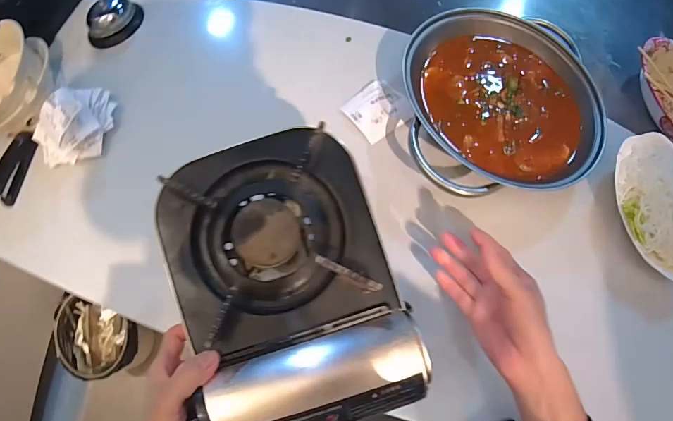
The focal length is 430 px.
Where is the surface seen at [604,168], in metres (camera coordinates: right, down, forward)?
(0.349, -0.071, 0.492)

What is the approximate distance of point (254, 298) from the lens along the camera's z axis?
338mm

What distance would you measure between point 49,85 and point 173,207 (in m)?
0.373

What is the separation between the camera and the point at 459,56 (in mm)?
513

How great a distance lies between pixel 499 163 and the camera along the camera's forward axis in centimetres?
46.4

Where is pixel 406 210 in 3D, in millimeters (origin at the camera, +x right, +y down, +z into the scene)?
(78, -1, 481)

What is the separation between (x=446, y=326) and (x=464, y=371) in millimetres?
54

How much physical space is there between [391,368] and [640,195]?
0.389m

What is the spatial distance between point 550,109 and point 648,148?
0.153m

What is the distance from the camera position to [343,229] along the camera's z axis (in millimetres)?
341

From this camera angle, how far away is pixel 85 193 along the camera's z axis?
0.489m

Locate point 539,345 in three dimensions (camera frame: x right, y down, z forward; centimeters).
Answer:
(17.3, 10.7, 32.4)

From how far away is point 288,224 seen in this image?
32.9cm

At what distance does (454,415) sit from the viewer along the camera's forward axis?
1.329 feet

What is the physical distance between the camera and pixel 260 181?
1.151 ft

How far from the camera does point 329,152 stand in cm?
35.4

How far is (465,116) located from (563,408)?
0.329 meters
